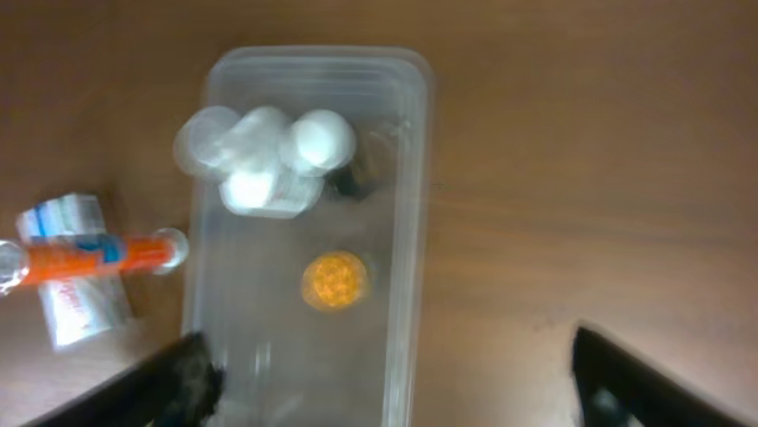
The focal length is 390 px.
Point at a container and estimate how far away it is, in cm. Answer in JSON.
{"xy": [316, 363], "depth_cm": 32.4}
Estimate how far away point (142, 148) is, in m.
0.35
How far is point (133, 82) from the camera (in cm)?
35.8
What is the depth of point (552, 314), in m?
0.30
